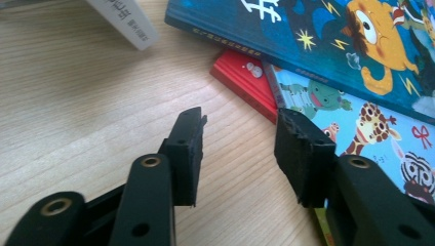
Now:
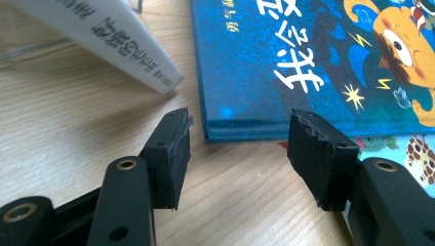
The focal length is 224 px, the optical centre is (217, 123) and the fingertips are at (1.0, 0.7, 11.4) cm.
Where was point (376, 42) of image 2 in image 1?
[345, 15]
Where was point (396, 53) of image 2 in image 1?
[362, 30]
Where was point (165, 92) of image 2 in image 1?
[143, 49]
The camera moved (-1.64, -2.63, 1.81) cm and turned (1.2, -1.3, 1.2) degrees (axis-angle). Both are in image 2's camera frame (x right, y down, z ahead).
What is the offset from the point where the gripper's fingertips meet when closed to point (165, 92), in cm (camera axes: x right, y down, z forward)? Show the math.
Match in image 1: (143, 49)
Lens distortion: small
Corrected for the turn = (143, 49) rotated by (-1.2, 1.3, -1.2) degrees = (148, 56)
Shift in y = 56 − 92 = -36 px
Pixels from centre = 56 − 123 = -67 px
Depth = (focal length × move down − pixels from centre × move ahead) ÷ shift = (224 × (-2.63) − (-67) × 1.81) ÷ (-36) = (-589.12 − (-121.27)) ÷ (-36) = -467.85 ÷ (-36) = 13.0 cm
Right of the camera = (x − centre x) × depth ÷ focal length = (165 − 217) × 13.0 ÷ 224 = -3.0 cm
Down from the camera = (y − centre y) × depth ÷ focal length = (92 − 123) × 13.0 ÷ 224 = -1.8 cm
Offset = (right, down, depth) − fingertips = (-3.0, -1.8, 13.0) − (1.0, 0.7, 11.4) = (-4.0, -2.5, 1.6) cm
Is that point where the fingertips would close? no
